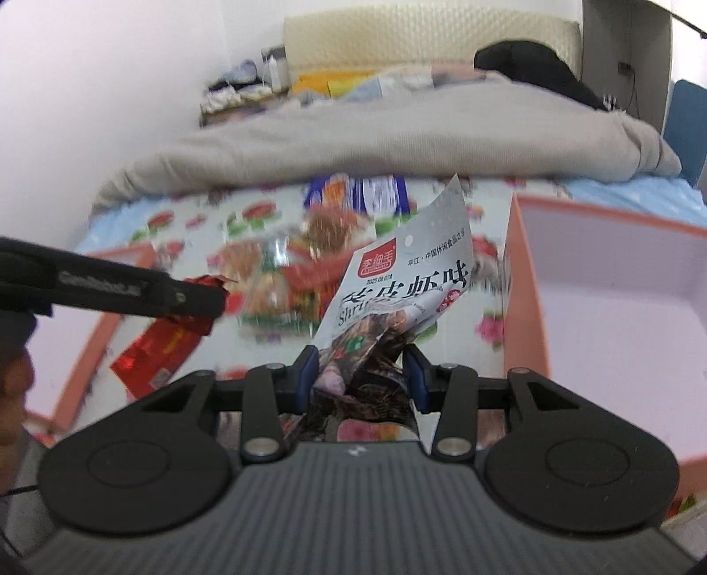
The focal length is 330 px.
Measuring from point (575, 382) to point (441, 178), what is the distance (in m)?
0.48

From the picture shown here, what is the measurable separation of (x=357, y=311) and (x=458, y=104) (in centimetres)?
79.6

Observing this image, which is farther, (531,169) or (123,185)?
(123,185)

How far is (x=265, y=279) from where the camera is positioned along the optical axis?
0.40m

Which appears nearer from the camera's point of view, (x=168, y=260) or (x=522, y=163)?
(x=168, y=260)

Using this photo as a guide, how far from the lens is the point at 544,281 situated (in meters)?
0.38

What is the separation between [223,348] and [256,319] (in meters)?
0.05

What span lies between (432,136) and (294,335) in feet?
1.57

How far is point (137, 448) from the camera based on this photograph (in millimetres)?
47

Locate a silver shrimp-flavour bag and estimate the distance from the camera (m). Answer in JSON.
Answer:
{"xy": [398, 287], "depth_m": 0.165}

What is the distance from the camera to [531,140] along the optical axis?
58.2 cm

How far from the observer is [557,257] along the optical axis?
357 mm

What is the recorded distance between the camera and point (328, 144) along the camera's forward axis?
2.081 ft

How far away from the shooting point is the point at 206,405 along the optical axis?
0.07m

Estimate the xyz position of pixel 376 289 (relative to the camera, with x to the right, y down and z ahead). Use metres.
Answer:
(0.009, 0.008, 0.175)

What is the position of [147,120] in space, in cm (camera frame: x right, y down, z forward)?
(-104.6, -75.7, 124.4)

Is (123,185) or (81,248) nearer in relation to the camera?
(81,248)

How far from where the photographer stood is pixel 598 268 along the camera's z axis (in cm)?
34.3
